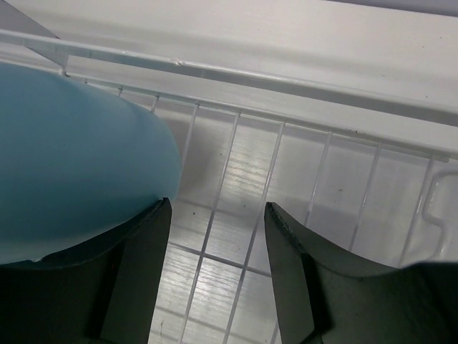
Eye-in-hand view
what's the side-to-side gap from the fingers to the dish rack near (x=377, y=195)
Reply in plain English.

Approximately 107 mm right.

What forward distance along the approach axis separates the fingertips from the dish rack? Reply in plain English.

Approximately 29 mm.

